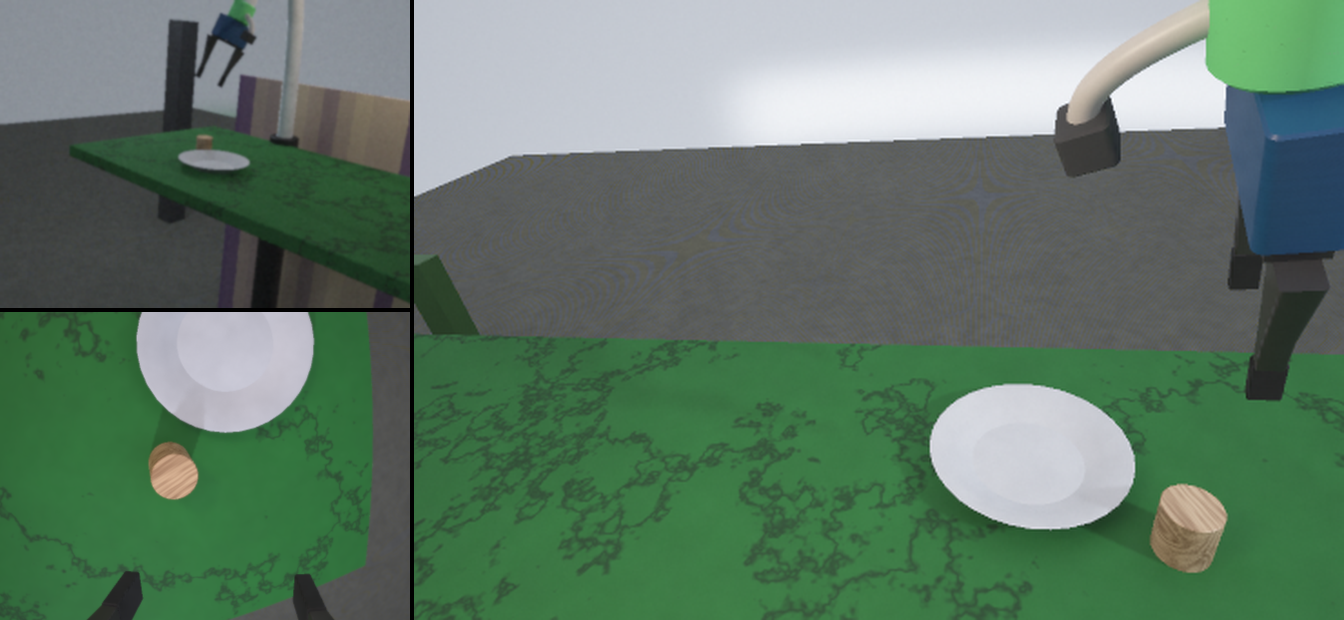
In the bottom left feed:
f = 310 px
Question: Between the cylinder at (172, 470) and pixel (349, 556), what's closest to the camera?
Answer: cylinder at (172, 470)

Question: What's the depth to pixel (316, 325), in inches? Digits only.
Answer: 11.7

Question: Which is at a greater distance from the camera, pixel (230, 580) or the plate at (224, 343)?
Answer: pixel (230, 580)

Question: At what distance from the camera does pixel (78, 566) appear, in inches? Digits only.
Answer: 12.7

Question: What is the distance between the camera and pixel (69, 473), in inches? Digits only.
Answer: 11.5

Question: Is it more than 24 in from the camera to pixel (274, 320)?
Answer: No

Question: Determine the distance from the plate at (224, 343) to pixel (349, 619). In inches, please. Digits only.
Answer: 88.1

Question: depth from camera for pixel (349, 619)
In inches, please. Digits only.
Answer: 73.6

